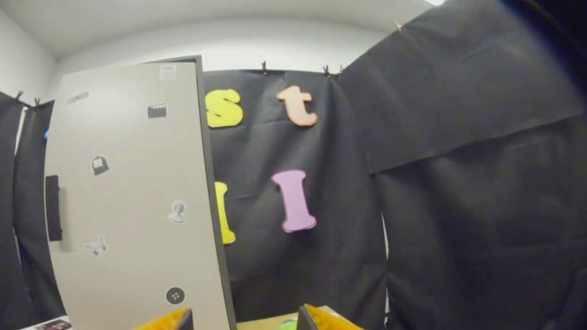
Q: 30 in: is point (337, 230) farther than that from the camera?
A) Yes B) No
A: A
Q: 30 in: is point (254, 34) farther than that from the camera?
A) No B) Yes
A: B
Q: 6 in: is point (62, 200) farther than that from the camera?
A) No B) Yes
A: B
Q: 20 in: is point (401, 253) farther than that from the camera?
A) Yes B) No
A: A
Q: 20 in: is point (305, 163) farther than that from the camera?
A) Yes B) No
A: A
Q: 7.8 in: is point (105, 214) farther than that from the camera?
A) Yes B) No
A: A
